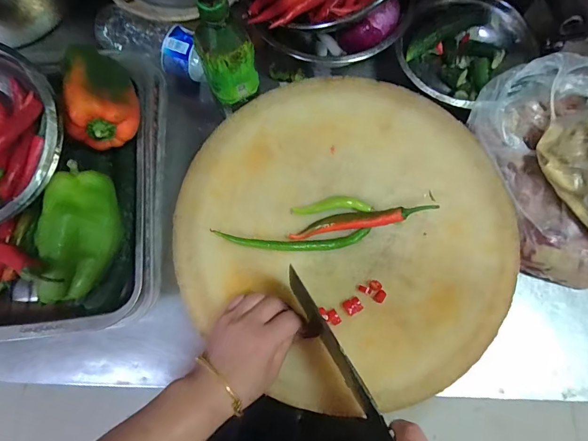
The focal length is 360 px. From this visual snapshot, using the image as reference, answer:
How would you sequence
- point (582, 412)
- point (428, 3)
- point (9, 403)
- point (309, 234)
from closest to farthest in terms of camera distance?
point (309, 234), point (428, 3), point (582, 412), point (9, 403)

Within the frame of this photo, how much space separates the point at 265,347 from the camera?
13.58 inches

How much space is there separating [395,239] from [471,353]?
15.2cm

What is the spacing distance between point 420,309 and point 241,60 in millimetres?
350

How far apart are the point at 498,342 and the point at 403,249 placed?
0.20 m

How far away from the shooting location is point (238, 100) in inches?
18.09

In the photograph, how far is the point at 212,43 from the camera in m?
0.38

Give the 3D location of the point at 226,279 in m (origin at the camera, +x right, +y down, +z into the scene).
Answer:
(-0.079, 0.068, 0.417)

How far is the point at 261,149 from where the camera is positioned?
458 millimetres

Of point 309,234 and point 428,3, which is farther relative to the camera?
point 428,3

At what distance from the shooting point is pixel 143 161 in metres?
0.43

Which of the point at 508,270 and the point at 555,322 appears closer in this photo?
the point at 508,270

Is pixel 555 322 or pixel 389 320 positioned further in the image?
pixel 555 322

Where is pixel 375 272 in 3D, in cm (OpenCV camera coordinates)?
(9.8, 6.3, 43.4)

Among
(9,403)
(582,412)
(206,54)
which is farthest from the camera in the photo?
(9,403)

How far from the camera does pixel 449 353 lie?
1.315 feet

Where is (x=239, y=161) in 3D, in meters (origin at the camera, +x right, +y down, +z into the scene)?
(-0.069, -0.074, 0.452)

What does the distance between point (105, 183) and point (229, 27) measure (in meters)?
0.21

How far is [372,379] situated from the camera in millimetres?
400

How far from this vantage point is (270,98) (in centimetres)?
47.9

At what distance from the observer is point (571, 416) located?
1.15m

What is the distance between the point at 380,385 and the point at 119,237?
0.34 m

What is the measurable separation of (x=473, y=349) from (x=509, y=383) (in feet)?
0.40
